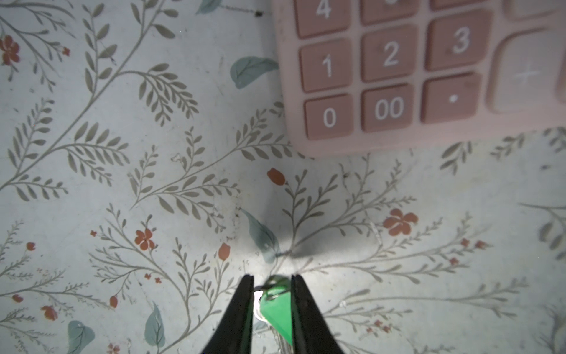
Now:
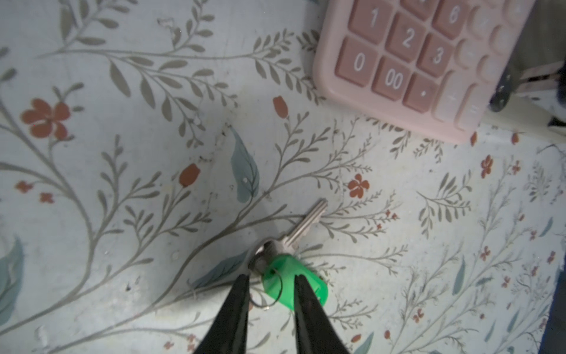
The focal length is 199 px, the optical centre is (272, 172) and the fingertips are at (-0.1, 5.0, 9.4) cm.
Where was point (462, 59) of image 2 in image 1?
[522, 11]
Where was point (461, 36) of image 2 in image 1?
out of view
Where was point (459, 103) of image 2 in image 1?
[556, 68]
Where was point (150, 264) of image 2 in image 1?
[220, 314]
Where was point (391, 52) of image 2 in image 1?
[375, 80]
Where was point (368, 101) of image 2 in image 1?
[364, 143]
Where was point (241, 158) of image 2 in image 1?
[257, 229]
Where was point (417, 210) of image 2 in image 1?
[532, 228]
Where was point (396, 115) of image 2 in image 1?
[416, 140]
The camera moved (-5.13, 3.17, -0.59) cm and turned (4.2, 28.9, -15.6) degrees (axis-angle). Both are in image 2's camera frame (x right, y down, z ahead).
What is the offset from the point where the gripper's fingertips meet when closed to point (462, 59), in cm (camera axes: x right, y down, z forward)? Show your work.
Same point in image 1: (522, 11)
Lens distortion: small
Corrected for the turn = (522, 11) rotated by (-4.2, -28.9, 15.6) degrees = (369, 118)
Parallax in x = 369 - 462 = -93 px
Pixels from centre = 369 - 272 = 97 px
Depth = (focal length · move right - pixels from centre · move ahead) / parallax = (199 · (-5.13) - 97 · (-0.59)) / (-93) = (-1020.87 - (-57.23)) / (-93) = -963.64 / (-93) = 10.4 cm
Right of the camera ≈ 10.0 cm
Down from the camera ≈ -5.6 cm
From the fingertips = (right, down, depth) - fingertips = (10.0, -5.6, 10.4) - (-0.1, 5.0, 9.4) = (10.1, -10.6, 1.0) cm
Would the fingertips close on that exact spot? no
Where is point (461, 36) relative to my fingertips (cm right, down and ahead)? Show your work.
Same point in image 1: out of view, so can't triangulate
Depth ≈ 10.1 cm
Right of the camera ≈ 9.6 cm
Down from the camera ≈ -6.5 cm
From the fingertips = (right, down, depth) - fingertips = (9.6, -6.5, 10.1) - (-0.1, 5.0, 9.4) = (9.7, -11.5, 0.7) cm
Would the fingertips close on that exact spot? no
